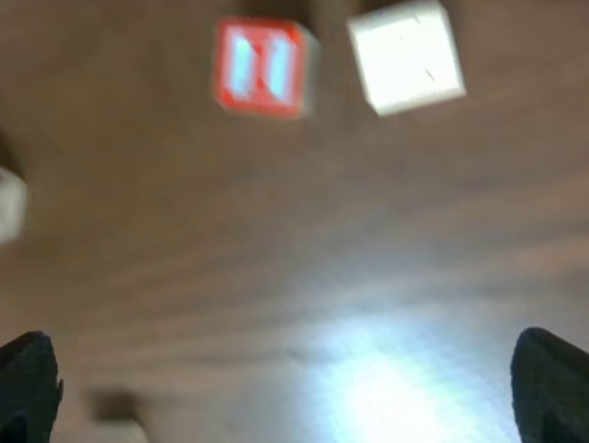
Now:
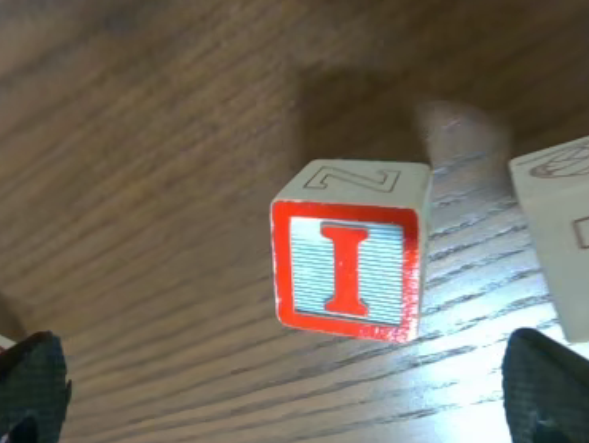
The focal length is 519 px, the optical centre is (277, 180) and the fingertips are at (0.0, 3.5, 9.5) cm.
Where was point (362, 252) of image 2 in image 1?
[272, 59]
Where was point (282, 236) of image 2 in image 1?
[228, 48]
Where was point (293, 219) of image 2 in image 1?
[235, 37]
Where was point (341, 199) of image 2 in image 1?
[263, 26]
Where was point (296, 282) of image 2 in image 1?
[234, 78]
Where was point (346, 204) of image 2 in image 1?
[265, 29]
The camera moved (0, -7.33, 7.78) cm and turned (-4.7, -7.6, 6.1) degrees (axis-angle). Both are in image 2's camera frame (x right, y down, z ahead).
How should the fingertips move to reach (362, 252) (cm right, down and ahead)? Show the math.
Same point in image 1: (272, 59)
Lens distortion: small
Corrected for the turn = (272, 59) rotated by (4.7, 7.6, -6.1) degrees = (326, 10)
Shift in y = 10 − 252 = -242 px
Pixels from centre = 10 − 180 = -170 px
Depth = (focal length × move down − pixels from centre × move ahead) / shift = (519 × (-7.33) − (-170) × 7.78) / (-242) = (-3804.27 − (-1322.6)) / (-242) = -2481.67 / (-242) = 10.3 cm
Right of the camera = (x − centre x) × depth / focal length = (362 − 277) × 10.3 / 519 = 1.7 cm
Down from the camera = (y − centre y) × depth / focal length = (252 − 180) × 10.3 / 519 = 1.4 cm
Offset = (right, down, depth) − fingertips = (1.7, 1.4, 10.3) − (0.0, 3.5, 9.5) = (1.7, -2.1, 0.8) cm
Between the fingers? no
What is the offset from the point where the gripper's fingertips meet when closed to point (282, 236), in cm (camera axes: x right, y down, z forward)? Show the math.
Same point in image 1: (228, 48)
Lens distortion: small
Corrected for the turn = (228, 48) rotated by (4.7, 7.6, -6.1) degrees = (280, 5)
Shift in y = 5 − 236 = -231 px
Pixels from centre = 5 − 180 = -175 px
Depth = (focal length × move down − pixels from centre × move ahead) / shift = (519 × (-7.33) − (-175) × 7.78) / (-231) = (-3804.27 − (-1361.5)) / (-231) = -2442.77 / (-231) = 10.6 cm
Right of the camera = (x − centre x) × depth / focal length = (282 − 277) × 10.6 / 519 = 0.1 cm
Down from the camera = (y − centre y) × depth / focal length = (236 − 180) × 10.6 / 519 = 1.1 cm
Offset = (right, down, depth) − fingertips = (0.1, 1.1, 10.6) − (0.0, 3.5, 9.5) = (0.1, -2.4, 1.1) cm
Between the fingers? no
